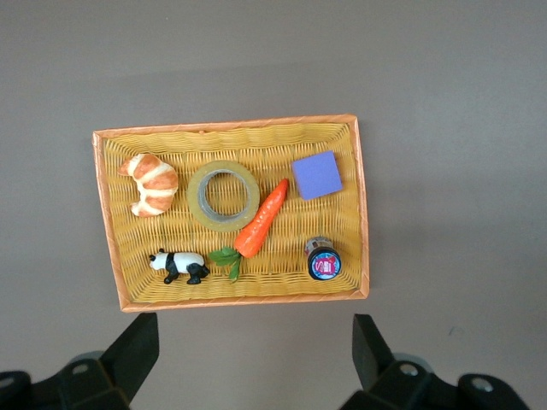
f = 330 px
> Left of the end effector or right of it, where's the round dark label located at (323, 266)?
right
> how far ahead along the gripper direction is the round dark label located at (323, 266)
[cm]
31.8
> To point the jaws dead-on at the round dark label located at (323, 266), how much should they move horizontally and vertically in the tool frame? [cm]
7.9 right / 5.0 down
